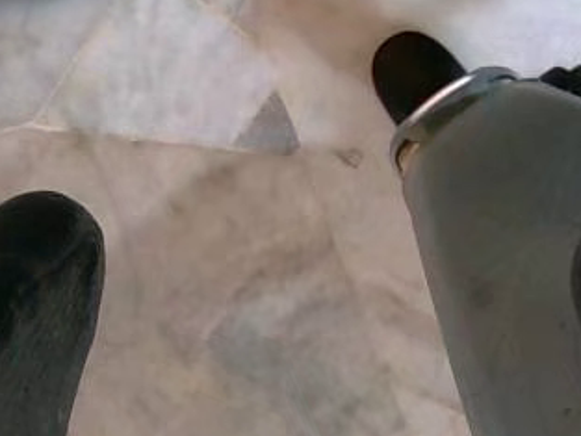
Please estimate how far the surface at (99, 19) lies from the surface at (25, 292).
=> approx. 0.622 meters
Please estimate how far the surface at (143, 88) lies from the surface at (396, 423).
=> approx. 0.374 meters
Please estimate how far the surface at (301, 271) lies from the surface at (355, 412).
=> approx. 0.138 meters
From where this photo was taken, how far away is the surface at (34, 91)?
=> approx. 0.680 meters
